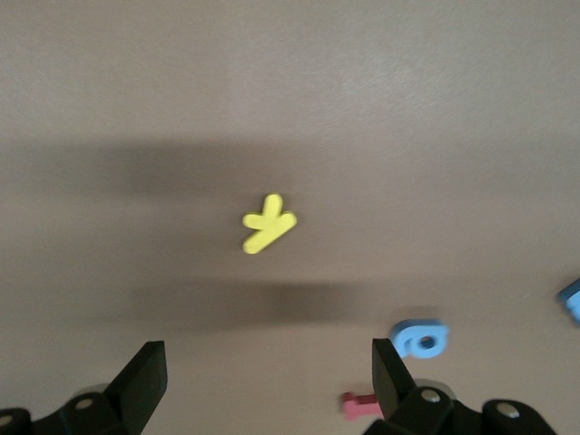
**Depth to pixel 263,402, please. (Unit: cm) Return JSON.**
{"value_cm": 23.7}

**Does pixel 231,392 appear closer to the camera than pixel 37,167 in this picture? Return JSON.**
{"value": false}

**Quick one: depth of pixel 88,90 (cm)? Return JSON.**
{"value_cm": 18.2}

**What distance separates pixel 303,120 from the camera (cm)? Return JSON.**
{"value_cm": 19.0}

**For this image, determine the depth of pixel 358,206. (Unit: cm) Return JSON.**
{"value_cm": 20.3}

